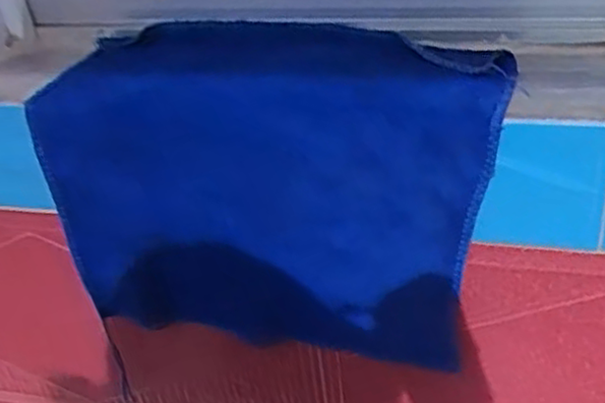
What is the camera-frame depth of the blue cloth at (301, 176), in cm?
49.3
